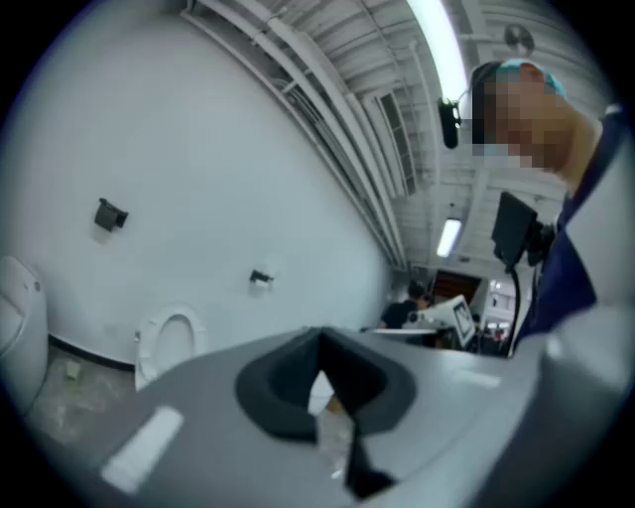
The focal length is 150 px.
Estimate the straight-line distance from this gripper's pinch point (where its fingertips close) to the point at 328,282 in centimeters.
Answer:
184.5

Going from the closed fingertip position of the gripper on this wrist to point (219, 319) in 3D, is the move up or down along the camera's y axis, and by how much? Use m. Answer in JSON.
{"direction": "down", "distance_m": 0.454}

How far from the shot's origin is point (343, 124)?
3.601 feet

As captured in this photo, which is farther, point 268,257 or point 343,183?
point 343,183

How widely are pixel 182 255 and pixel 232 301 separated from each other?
50.1 cm

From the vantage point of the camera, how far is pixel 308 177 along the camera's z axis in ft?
4.603

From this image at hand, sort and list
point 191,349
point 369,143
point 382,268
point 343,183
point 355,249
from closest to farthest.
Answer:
point 191,349 < point 369,143 < point 343,183 < point 355,249 < point 382,268

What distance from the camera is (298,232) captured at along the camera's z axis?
1433 mm

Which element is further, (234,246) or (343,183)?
(343,183)

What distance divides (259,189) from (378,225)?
219.4cm

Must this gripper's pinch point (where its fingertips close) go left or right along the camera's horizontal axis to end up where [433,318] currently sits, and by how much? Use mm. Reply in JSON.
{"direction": "right", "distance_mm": 179}

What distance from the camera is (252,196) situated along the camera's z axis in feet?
3.437

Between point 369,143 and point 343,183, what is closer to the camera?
point 369,143

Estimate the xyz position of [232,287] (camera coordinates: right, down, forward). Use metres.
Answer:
(-0.649, 0.251, 1.039)

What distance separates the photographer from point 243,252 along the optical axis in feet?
3.517

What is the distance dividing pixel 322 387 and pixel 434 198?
2534 mm

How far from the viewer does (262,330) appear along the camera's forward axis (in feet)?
4.195

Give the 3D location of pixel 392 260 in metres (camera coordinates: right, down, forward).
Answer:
(1.880, 0.153, 3.546)

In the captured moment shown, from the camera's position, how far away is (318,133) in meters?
1.305

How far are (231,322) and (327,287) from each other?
3.978ft

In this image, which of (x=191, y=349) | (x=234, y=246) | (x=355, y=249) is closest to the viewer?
(x=191, y=349)

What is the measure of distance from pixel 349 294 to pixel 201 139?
2563 millimetres

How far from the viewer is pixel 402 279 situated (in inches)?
170.41

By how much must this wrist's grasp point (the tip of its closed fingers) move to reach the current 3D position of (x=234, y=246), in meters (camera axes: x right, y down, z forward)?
(-0.616, -0.111, 0.902)

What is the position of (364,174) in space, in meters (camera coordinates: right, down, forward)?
(0.519, -0.893, 1.506)

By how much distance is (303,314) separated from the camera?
1.653 m

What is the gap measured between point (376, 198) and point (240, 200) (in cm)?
161.8
